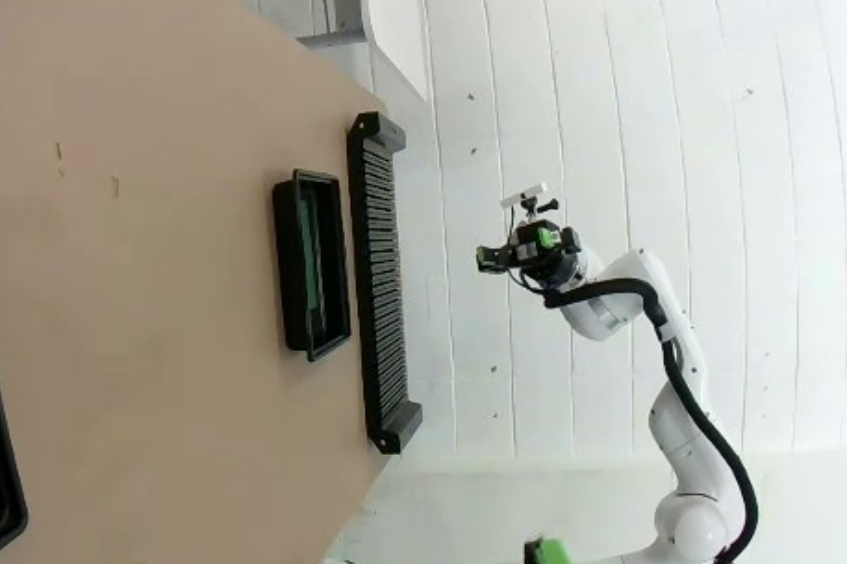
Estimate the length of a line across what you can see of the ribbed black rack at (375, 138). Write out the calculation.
Actual size ≈ 46.9 cm
Opposite edges: (374, 114), (395, 453)
Size in pixels = √((395 - 374)² + (453 - 114)²) = 340 px
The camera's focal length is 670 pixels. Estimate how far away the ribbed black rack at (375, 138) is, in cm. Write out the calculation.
Depth = focal length × actual size / size in pixels = 670 × 46.9 / 340 = 92.4 cm
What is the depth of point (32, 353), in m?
0.32
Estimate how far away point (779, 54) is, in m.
1.67
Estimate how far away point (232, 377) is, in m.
0.55
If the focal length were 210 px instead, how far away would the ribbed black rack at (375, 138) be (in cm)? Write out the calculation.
Depth = focal length × actual size / size in pixels = 210 × 46.9 / 340 = 29.0 cm
